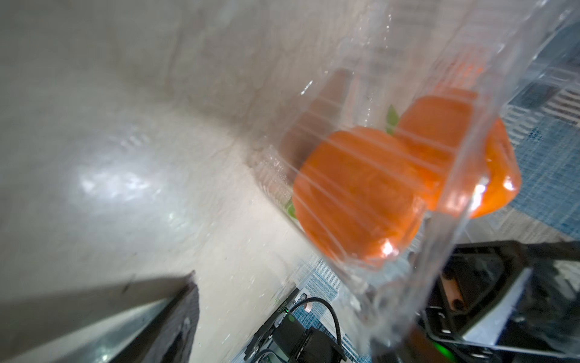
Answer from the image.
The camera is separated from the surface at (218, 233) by nine centimetres.
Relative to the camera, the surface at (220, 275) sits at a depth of eleven centimetres.
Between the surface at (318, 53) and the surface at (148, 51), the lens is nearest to the surface at (148, 51).
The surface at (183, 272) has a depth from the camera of eight centimetres.
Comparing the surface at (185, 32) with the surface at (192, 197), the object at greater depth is the surface at (192, 197).
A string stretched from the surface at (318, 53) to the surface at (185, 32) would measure five centimetres.
